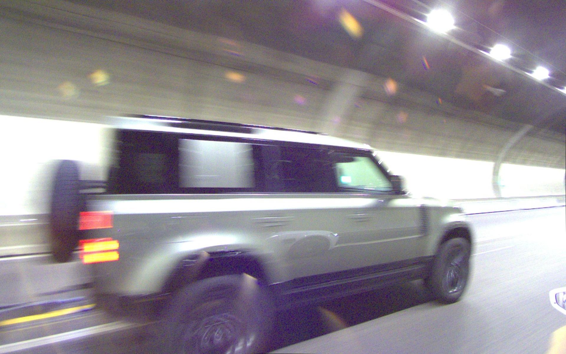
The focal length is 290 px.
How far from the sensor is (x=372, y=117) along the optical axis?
15.9m

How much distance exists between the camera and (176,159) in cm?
221

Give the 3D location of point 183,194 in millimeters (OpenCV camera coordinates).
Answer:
(-702, 104, 2011)

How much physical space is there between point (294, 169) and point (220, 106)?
1008cm

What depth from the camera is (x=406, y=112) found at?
55.2 feet

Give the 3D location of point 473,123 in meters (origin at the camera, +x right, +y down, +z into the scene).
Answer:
(13.25, -3.77, 20.39)

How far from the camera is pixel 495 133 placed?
902 inches

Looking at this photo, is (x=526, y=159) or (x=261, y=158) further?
(x=526, y=159)

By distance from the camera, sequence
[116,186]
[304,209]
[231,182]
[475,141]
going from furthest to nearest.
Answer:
1. [475,141]
2. [231,182]
3. [304,209]
4. [116,186]

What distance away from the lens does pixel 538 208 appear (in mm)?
15776

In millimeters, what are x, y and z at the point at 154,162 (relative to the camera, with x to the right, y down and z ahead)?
(-926, -111, 2063)

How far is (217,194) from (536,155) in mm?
37762

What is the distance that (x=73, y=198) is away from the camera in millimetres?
1731

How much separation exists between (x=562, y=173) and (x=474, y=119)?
87.7 feet

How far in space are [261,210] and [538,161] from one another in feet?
128

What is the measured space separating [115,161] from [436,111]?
63.3 feet

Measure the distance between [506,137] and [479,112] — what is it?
22.7 feet

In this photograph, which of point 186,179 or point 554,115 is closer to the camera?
point 186,179

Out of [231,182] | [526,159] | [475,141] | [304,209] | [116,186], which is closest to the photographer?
[116,186]

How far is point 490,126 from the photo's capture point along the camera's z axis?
2172 centimetres

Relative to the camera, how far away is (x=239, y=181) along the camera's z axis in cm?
397

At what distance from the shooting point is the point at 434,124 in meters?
18.7

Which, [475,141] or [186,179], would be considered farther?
[475,141]
